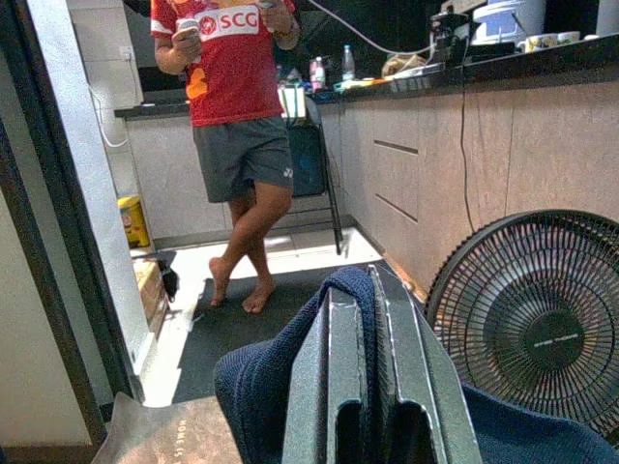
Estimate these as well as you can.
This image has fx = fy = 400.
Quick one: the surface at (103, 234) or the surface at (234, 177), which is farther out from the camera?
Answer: surface at (234, 177)
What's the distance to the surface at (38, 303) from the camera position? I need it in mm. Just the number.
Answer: 814
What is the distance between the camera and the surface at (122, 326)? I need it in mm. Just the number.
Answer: 1055
